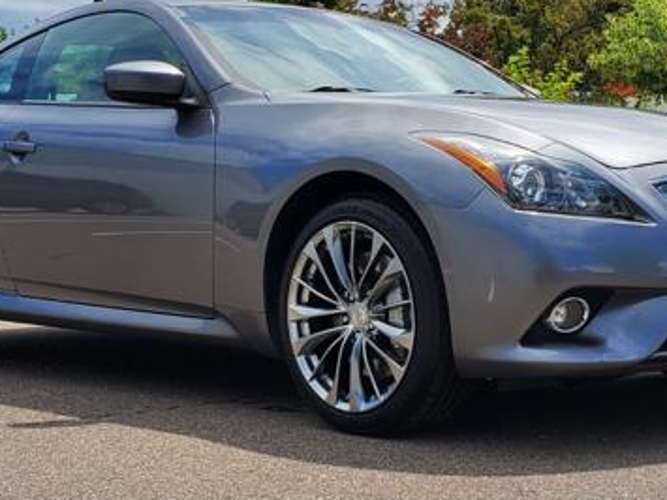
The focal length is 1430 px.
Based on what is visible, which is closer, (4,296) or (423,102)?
(423,102)

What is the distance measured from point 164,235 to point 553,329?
66.9 inches

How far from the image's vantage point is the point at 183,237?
17.8ft

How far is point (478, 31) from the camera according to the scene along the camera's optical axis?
1354 inches

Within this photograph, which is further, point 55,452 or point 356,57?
point 356,57

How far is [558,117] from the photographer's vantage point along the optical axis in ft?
16.3

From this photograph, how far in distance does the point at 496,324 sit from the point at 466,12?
3131 centimetres

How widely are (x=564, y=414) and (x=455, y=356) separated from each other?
0.95 metres

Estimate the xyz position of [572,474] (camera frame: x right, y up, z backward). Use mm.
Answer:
(724, -681, -4328)

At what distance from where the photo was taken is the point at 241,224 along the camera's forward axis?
17.1 ft

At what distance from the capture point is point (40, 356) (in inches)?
290

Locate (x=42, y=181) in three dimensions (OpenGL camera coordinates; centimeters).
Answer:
(-123, 29, -607)

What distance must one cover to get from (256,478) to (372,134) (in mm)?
1234

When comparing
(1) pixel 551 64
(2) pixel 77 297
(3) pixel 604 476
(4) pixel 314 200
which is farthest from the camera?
(1) pixel 551 64

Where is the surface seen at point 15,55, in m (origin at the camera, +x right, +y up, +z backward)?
(-1.50, 0.92, -6.80)

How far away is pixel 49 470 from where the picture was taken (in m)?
4.54

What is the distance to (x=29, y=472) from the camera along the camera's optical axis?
451 centimetres

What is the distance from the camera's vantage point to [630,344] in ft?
14.6

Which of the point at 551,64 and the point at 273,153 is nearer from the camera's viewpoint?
the point at 273,153

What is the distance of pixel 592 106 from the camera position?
18.0 ft

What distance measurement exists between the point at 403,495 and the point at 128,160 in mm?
2122

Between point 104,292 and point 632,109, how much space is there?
2230 mm

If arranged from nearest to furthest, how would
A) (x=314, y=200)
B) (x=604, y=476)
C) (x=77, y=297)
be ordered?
(x=604, y=476) → (x=314, y=200) → (x=77, y=297)
